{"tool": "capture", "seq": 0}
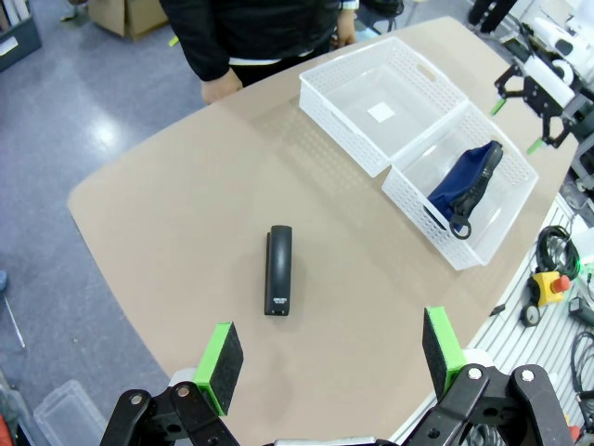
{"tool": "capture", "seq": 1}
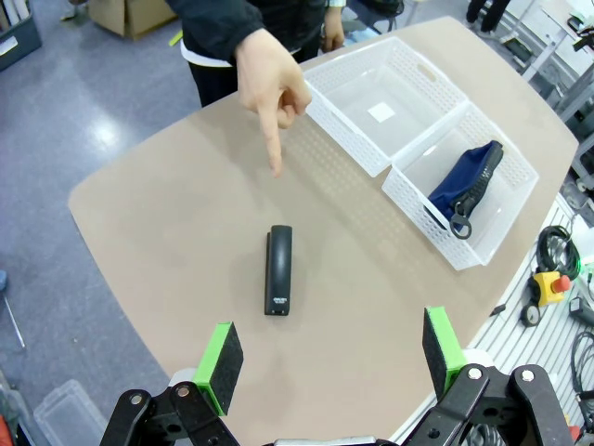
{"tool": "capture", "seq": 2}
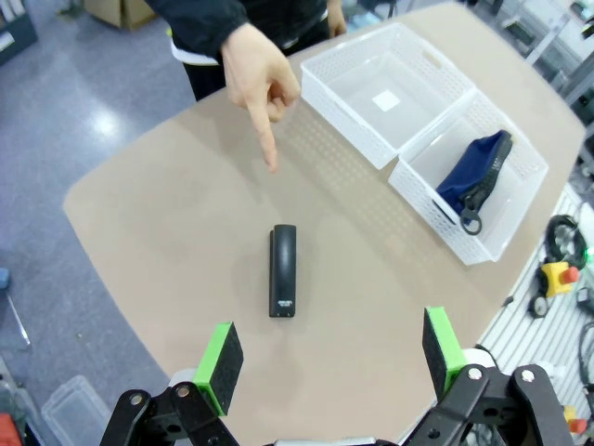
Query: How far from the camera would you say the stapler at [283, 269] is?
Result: 405 mm
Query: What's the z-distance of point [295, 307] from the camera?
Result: 409 mm
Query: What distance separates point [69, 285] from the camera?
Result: 1207 mm
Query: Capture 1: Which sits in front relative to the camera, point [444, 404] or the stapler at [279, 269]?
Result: Point [444, 404]
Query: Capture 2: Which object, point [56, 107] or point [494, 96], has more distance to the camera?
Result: Point [56, 107]
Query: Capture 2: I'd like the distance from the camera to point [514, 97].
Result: 694 mm
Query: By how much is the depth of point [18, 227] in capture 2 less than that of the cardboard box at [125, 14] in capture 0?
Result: 413 mm
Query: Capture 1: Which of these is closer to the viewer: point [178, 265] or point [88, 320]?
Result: Point [178, 265]
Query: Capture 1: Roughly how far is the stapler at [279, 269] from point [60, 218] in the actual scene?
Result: 1419 mm
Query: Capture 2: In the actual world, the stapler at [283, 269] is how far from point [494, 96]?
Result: 674 mm
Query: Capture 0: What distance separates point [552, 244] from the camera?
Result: 745 mm
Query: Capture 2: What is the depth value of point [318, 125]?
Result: 550 mm
